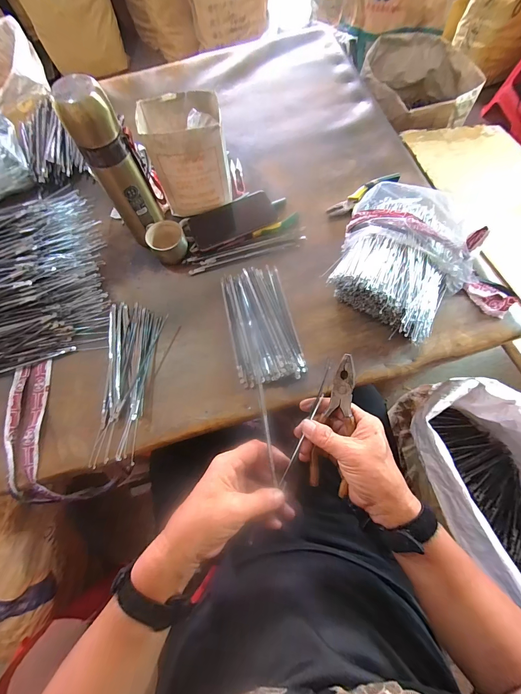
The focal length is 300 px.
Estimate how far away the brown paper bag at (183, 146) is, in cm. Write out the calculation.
Edge pixels: (173, 93), (194, 215)
Actual size ≈ 21.2 cm
Apparent size = √((194 - 173)² + (215 - 93)²) = 124 px
Distance from the camera = focal length × actual size / apparent size = 300 × 21.2 / 124 = 51.3 cm
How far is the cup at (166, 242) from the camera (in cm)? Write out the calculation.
Edge pixels: (167, 220), (167, 265)
Actual size ≈ 8.0 cm
Apparent size = 265 - 220 = 45 px
Distance from the camera = focal length × actual size / apparent size = 300 × 8.0 / 45 = 53.3 cm
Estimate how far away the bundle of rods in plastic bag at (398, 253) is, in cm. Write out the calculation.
Edge pixels: (443, 194), (372, 317)
Actual size ≈ 22.1 cm
Apparent size = √((443 - 372)² + (317 - 194)²) = 142 px
Distance from the camera = focal length × actual size / apparent size = 300 × 22.1 / 142 = 46.7 cm
